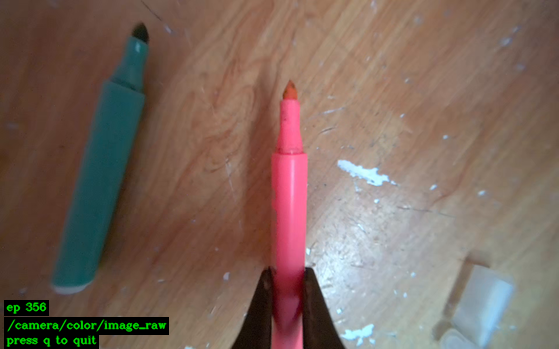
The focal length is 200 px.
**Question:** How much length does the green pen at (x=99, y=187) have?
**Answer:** It comes to about 0.126m.

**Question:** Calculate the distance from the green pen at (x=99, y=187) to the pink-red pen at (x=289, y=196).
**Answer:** That's roughly 0.088m.

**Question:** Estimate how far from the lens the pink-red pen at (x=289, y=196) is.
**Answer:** The pink-red pen at (x=289, y=196) sits about 0.077m away.

